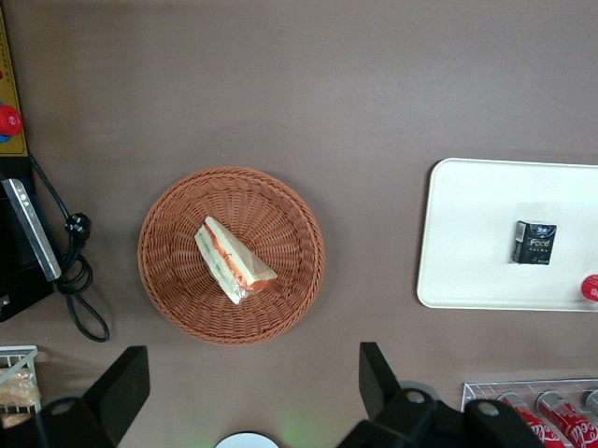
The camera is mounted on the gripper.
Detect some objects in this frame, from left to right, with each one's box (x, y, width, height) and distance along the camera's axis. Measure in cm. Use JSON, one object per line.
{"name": "round wicker basket", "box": [138, 167, 186, 178], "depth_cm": 60.6}
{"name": "wrapped sandwich", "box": [195, 217, 83, 87], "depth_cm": 52.4}
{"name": "white tray", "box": [418, 159, 180, 153], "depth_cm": 62.5}
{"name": "small black box", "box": [512, 220, 45, 45], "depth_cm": 61.9}
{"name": "red soda can", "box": [536, 391, 62, 57], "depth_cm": 62.2}

